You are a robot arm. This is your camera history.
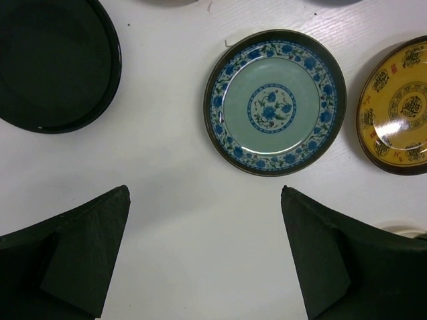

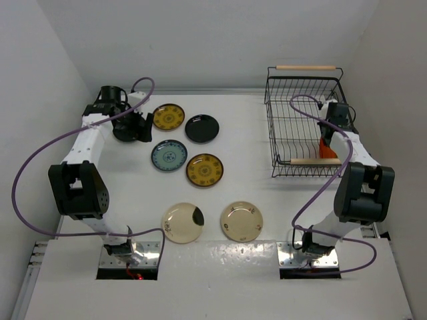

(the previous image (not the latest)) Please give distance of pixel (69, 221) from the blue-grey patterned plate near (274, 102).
238 millimeters
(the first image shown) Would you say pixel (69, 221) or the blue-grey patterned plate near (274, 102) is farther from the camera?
the blue-grey patterned plate near (274, 102)
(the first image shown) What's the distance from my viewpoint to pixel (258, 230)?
328 millimeters
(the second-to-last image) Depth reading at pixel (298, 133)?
293 millimeters
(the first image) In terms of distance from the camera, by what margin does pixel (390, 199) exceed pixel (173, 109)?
45 millimeters
